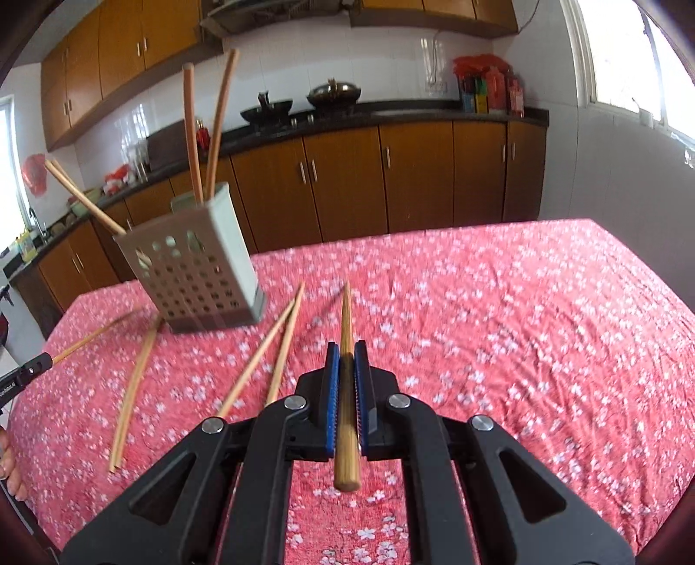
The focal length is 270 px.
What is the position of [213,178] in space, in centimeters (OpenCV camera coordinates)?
(-10.6, -8.2, 18.3)

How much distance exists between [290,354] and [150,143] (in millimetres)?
2060

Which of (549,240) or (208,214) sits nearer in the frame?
(208,214)

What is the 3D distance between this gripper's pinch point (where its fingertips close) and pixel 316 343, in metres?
0.123

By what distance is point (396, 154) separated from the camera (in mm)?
1237

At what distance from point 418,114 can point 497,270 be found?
117.6 centimetres

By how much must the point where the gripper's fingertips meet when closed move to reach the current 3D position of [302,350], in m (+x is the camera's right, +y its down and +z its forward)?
(-0.043, 0.027, 0.112)

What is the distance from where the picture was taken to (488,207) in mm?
1461

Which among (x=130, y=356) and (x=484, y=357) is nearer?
(x=484, y=357)

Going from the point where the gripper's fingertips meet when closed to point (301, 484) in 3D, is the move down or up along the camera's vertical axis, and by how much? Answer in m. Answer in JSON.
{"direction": "down", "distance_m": 0.099}

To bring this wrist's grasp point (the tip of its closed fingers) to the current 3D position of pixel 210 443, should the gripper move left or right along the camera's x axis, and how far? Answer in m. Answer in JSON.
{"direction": "left", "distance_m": 0.036}

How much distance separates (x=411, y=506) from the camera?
41mm

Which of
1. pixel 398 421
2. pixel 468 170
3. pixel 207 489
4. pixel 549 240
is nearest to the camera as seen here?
pixel 207 489

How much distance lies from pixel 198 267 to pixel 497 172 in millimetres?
1639

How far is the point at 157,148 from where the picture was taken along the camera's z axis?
1384 millimetres

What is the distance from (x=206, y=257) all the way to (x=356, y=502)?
232 millimetres

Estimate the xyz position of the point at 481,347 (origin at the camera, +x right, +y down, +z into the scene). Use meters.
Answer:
(0.120, 0.058, 0.213)

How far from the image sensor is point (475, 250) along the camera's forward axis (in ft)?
1.120

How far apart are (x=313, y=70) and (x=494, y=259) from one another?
1743 millimetres

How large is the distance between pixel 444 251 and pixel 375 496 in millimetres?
304

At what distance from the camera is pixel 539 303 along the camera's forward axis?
24.2 centimetres

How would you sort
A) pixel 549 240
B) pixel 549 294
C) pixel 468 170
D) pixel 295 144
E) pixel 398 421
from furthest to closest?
pixel 468 170, pixel 295 144, pixel 549 240, pixel 549 294, pixel 398 421

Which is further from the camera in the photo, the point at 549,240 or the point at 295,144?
the point at 295,144

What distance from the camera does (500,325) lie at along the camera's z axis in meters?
0.230

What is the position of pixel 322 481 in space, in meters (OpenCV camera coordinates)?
(-0.016, 0.132, 0.142)

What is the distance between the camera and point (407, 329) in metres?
0.247

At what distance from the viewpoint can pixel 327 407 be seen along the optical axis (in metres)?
0.072
